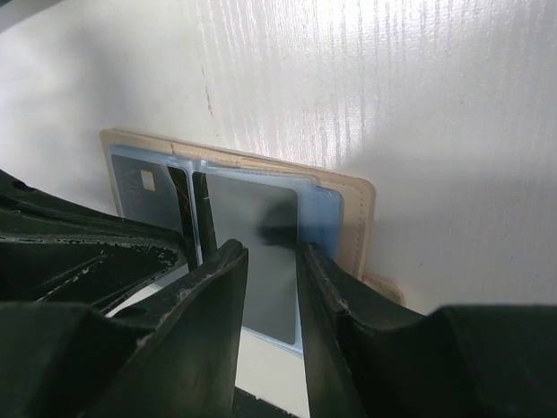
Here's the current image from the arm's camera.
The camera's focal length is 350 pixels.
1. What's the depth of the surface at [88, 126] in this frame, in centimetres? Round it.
21 cm
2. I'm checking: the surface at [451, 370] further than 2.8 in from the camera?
no
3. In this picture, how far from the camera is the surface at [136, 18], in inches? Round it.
6 in
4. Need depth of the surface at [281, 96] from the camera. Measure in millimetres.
136 mm
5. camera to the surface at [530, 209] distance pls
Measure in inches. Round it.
4 in
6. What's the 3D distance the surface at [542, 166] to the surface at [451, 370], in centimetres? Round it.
10 cm
